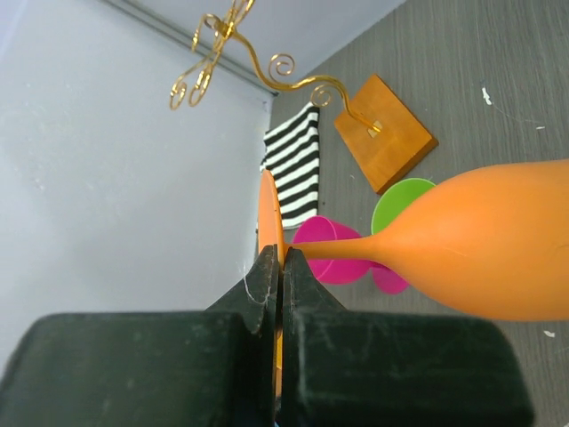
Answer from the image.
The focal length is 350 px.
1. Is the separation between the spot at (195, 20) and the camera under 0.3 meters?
No
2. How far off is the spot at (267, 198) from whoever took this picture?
About 0.164 meters
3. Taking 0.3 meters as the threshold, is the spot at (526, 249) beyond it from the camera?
No
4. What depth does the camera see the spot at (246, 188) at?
About 0.905 meters
